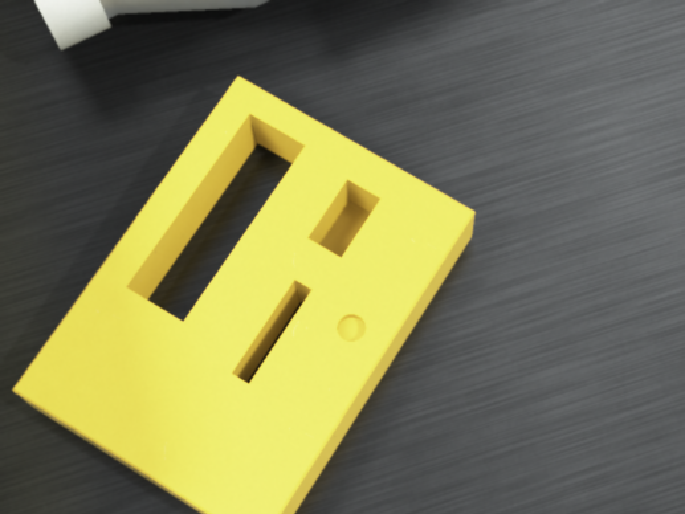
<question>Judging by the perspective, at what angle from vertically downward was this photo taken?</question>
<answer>19°</answer>
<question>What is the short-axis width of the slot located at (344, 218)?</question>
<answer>1 cm</answer>
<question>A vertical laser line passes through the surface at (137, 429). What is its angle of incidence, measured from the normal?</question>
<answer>0°</answer>
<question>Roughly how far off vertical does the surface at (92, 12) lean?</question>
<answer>15°</answer>
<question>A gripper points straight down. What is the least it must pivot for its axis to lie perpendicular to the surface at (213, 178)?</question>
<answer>90°</answer>
